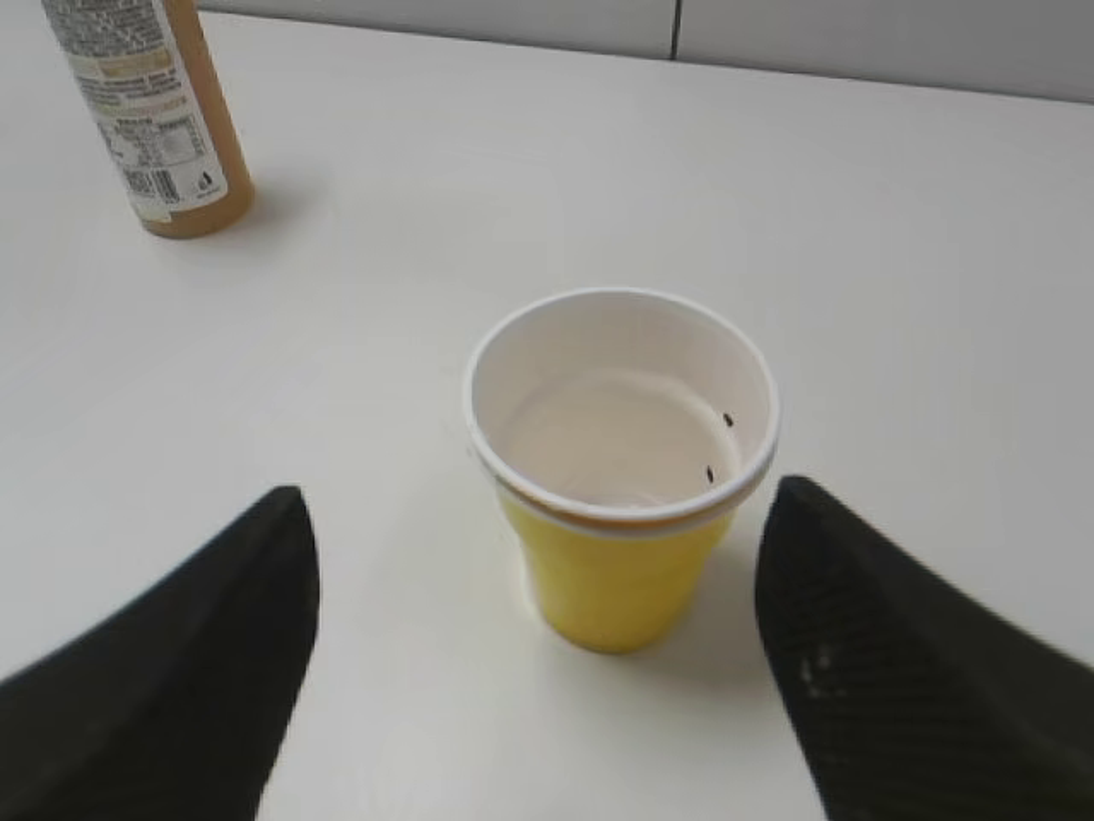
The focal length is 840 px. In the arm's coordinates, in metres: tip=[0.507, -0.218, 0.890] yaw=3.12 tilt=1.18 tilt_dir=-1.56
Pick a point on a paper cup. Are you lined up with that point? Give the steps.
Paper cup: pixel (621, 409)
Spot straight below the gripper: (577, 810)
Offset right in the image ≈ 0.018 m
Offset up in the image ≈ 0.084 m
Image right, in the arm's axes = (cos(yaw), sin(yaw)) = (cos(3.12), sin(3.12)) = (-1.000, 0.022)
Image up, in the arm's axes = (-sin(yaw), cos(yaw)) = (-0.022, -1.000)
Move = offset right × image right + offset up × image up = 0.018 × (-1.000, 0.022) + 0.084 × (-0.022, -1.000) = (-0.020, -0.084) m
Goal = tip + move = (0.507, -0.218) + (-0.020, -0.084) = (0.487, -0.302) m
Length of the move = √((-0.020)² + (-0.084)²) = 0.086 m
Lined up (within 0.02 m)? 0.086 ≥ 0.02, so no
